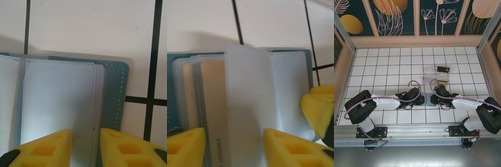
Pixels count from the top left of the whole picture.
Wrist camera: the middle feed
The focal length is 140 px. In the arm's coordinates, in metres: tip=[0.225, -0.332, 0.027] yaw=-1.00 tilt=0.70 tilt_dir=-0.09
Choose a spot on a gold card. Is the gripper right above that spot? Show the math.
Gold card: at (213, 101)
Spot straight below the gripper: (233, 134)
Gap right in the picture ≈ -0.014 m
Gap up in the picture ≈ 0.023 m
Picture right, in the arm's axes = (cos(yaw), sin(yaw)) = (cos(-1.00), sin(-1.00)) = (0.540, -0.841)
Picture up, in the arm's axes = (-sin(yaw), cos(yaw)) = (0.841, 0.540)
Move = gap right * picture right + gap up * picture up = -0.014 * (0.540, -0.841) + 0.023 * (0.841, 0.540) = (0.012, 0.024) m
Goal = tip + move = (0.225, -0.332) + (0.012, 0.024) = (0.237, -0.308) m
Length of the move = sqrt(0.012^2 + 0.024^2) = 0.027 m
Lined up (within 0.02 m)? 0.027 >= 0.02, so no
